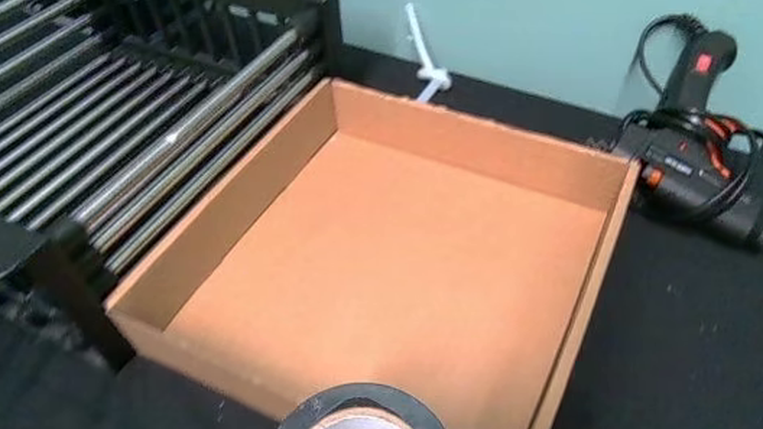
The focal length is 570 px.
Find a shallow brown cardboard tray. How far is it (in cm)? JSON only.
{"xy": [418, 247], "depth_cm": 32.3}
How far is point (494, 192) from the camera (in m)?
0.351
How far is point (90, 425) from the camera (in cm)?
26.1
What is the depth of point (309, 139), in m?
0.364
